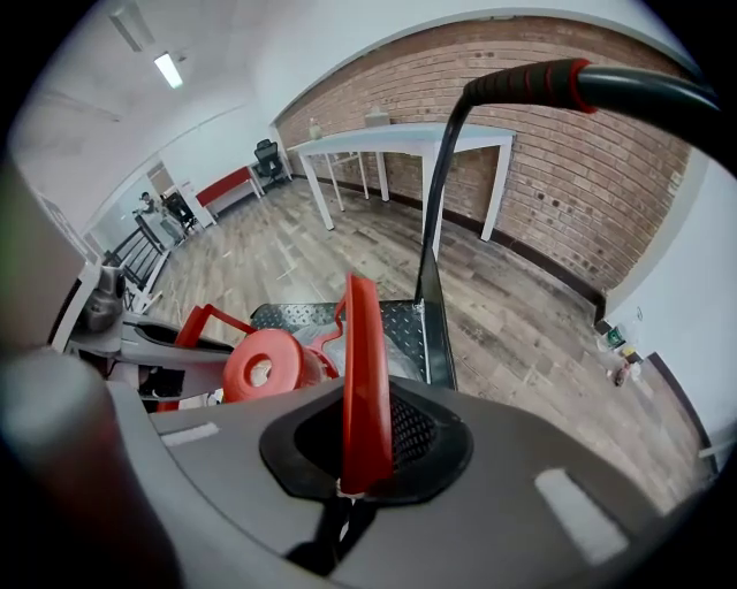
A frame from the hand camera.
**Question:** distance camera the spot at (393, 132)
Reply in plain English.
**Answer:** Close to 408 mm.

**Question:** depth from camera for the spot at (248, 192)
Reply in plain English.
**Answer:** It's roughly 3187 mm from the lens.

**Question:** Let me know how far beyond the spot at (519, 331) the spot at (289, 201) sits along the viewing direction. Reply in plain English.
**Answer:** 1654 mm farther.

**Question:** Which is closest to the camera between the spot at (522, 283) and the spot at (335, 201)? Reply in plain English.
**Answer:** The nearer one is the spot at (522, 283).

